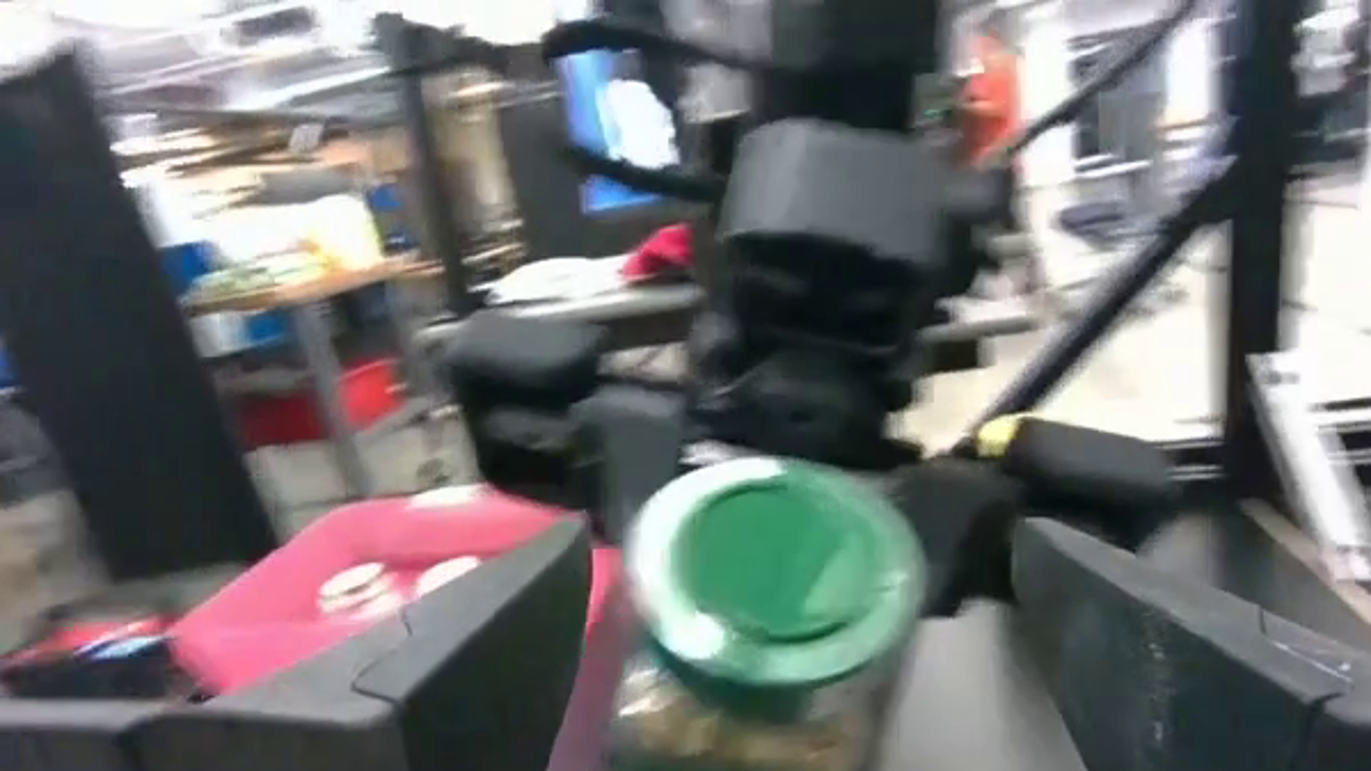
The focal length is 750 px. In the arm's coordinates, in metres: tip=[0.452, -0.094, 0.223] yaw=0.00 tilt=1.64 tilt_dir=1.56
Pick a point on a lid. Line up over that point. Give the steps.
Lid: at (774, 550)
Going straight down, the gripper lands at: (815, 613)
Gap right in the image ~ -0.005 m
Gap up in the image ~ 0.009 m
Image right, in the arm's axes = (cos(yaw), sin(yaw)) = (cos(0.00), sin(0.00)) = (1.000, 0.000)
Image up, in the arm's axes = (-sin(yaw), cos(yaw)) = (0.000, 1.000)
Move = gap right * image right + gap up * image up = -0.005 * (1.000, 0.000) + 0.009 * (0.000, 1.000) = (-0.005, 0.009) m
Goal = tip + move = (0.452, -0.094) + (-0.005, 0.009) = (0.447, -0.085) m
Distance to move = sqrt((-0.005)**2 + 0.009**2) = 0.010 m
Lined up already (within 0.02 m)? 0.010 < 0.02, so yes
